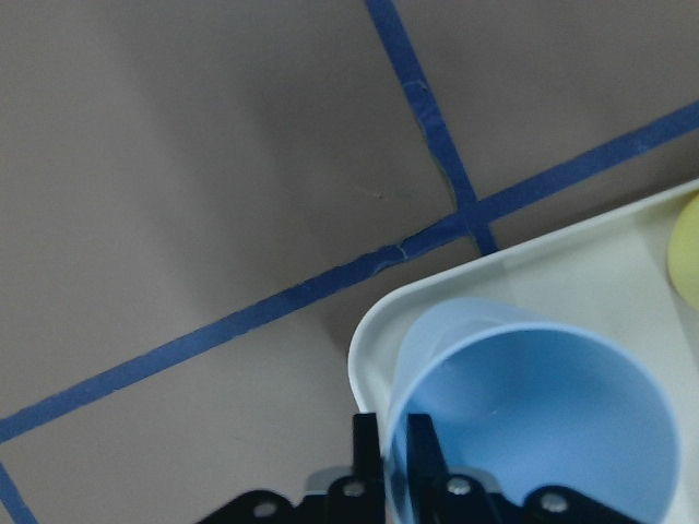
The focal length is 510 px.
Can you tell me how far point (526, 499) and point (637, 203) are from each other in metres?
0.137

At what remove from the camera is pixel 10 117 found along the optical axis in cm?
20.1

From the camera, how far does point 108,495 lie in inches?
8.80

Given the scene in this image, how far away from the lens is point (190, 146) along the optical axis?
202 millimetres

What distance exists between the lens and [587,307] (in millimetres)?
205

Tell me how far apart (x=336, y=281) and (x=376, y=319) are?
2.3cm

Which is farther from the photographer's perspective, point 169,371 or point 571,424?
point 169,371

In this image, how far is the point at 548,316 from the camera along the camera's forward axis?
0.206 m

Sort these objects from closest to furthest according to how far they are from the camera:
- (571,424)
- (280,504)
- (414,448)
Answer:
(280,504), (414,448), (571,424)

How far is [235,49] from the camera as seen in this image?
0.197 metres

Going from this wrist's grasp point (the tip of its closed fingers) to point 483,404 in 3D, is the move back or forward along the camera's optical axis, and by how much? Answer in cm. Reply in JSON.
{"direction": "forward", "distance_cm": 5.3}

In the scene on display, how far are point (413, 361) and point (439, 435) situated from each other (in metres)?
0.058

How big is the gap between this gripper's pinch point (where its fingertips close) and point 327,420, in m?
0.062

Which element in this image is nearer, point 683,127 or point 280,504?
point 280,504

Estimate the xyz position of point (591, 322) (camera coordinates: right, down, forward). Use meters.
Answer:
(0.097, 0.024, 0.206)

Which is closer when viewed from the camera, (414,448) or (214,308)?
(414,448)

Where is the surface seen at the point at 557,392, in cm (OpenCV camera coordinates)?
(7.7, 4.8, 19.0)

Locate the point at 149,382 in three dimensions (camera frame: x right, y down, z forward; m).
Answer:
(-0.087, 0.051, 0.216)

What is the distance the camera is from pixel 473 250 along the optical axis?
8.13 inches

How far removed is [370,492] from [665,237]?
0.160m

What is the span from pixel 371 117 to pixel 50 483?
0.211m

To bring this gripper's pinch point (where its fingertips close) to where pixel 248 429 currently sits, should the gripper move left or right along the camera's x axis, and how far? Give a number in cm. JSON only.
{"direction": "left", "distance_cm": 5.7}

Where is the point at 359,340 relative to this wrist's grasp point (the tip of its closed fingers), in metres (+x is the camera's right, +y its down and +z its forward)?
(-0.010, -0.027, 0.043)

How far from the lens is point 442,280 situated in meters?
0.203

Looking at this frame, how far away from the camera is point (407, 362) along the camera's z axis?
0.582 ft

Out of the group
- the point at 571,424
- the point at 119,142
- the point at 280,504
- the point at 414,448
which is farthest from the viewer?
the point at 119,142

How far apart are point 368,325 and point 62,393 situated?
135 mm
